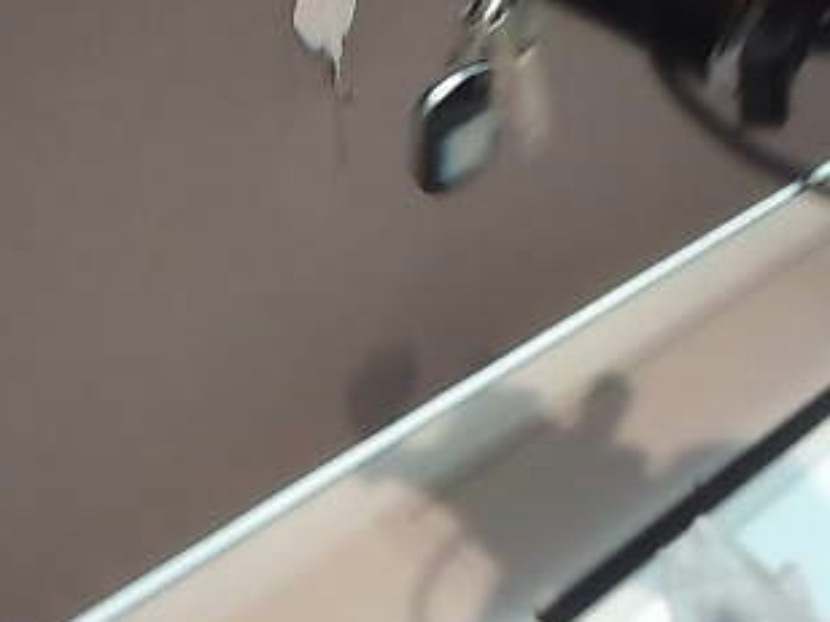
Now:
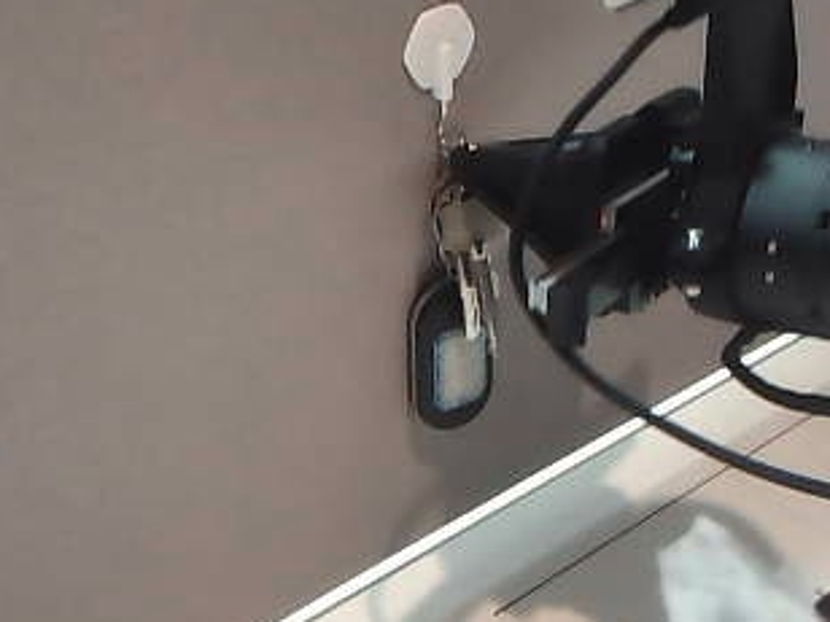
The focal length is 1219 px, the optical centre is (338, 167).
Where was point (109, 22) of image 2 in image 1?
[24, 8]
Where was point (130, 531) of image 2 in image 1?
[75, 458]
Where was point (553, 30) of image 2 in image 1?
out of view
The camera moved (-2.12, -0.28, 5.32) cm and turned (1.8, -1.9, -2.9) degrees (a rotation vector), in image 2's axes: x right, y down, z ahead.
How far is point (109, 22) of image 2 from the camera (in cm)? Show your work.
Match in image 1: (24, 8)
Lens distortion: small
Without the rotation = (24, 8) rotated by (-1.8, 1.9, 2.9) degrees = (75, 33)
Shift in x = 75 − 109 = -34 px
Pixels from centre = 75 − 338 = -263 px
Depth = (focal length × move right − pixels from centre × move ahead) / shift = (1219 × (-2.12) − (-263) × 5.32) / (-34) = (-2584.28 − (-1399.16)) / (-34) = -1185.12 / (-34) = 34.9 cm
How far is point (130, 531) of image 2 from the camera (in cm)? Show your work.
Match in image 1: (75, 458)
Lens distortion: small
Without the rotation = (75, 458) rotated by (-1.8, 1.9, 2.9) degrees = (100, 484)
Shift in y = 484 − 531 = -47 px
Pixels from centre = 484 − 167 = 317 px
Depth = (focal length × move down − pixels from centre × move ahead) / shift = (1219 × (-0.28) − 317 × 5.32) / (-47) = (-341.32 − 1686.44) / (-47) = -2027.76 / (-47) = 43.1 cm
